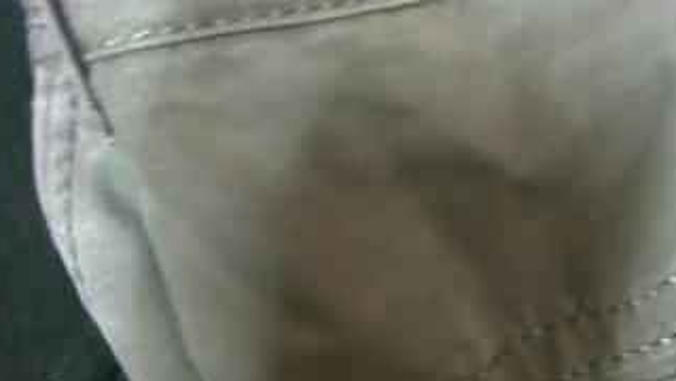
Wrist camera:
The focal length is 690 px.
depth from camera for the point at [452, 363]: Maybe 9.3 cm.
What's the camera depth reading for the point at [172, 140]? 10.0 cm.
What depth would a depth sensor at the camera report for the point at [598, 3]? The depth is 10.2 cm.
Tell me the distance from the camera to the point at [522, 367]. I'd say 9.2 cm.
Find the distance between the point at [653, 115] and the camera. Estimated at 9.7 cm.
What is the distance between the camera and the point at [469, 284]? The depth is 9.6 cm.
